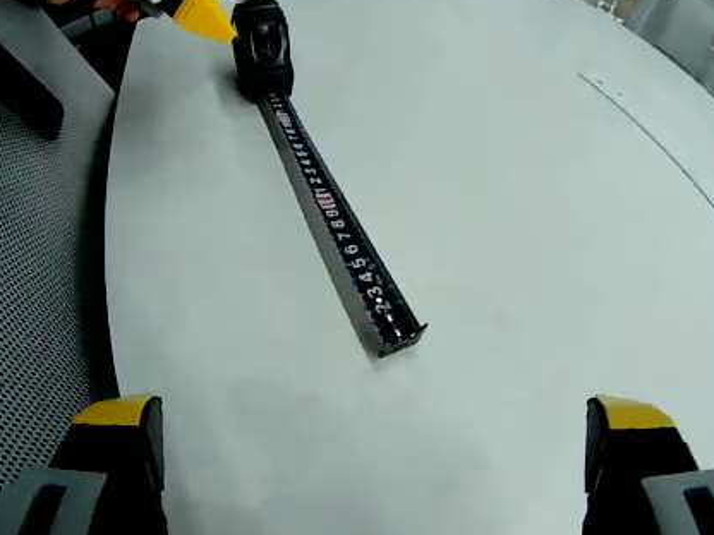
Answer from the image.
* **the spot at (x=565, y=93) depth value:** 0.357 m
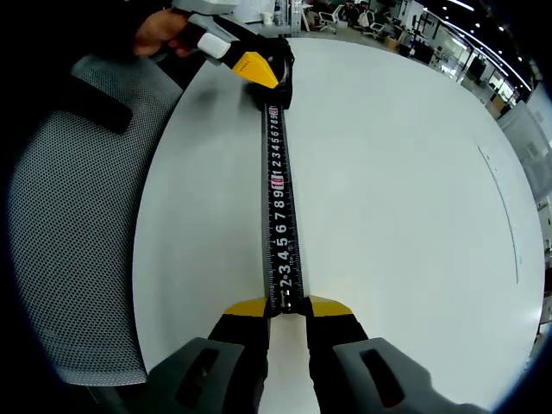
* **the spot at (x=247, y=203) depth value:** 0.156 m
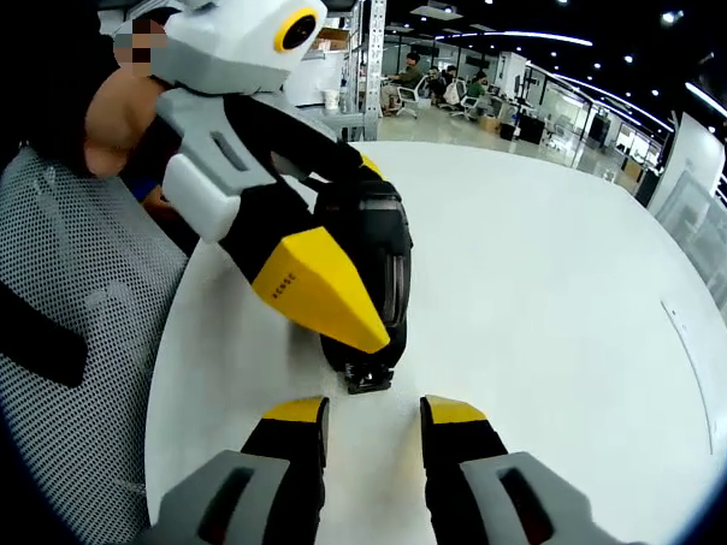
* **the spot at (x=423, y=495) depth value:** 0.091 m
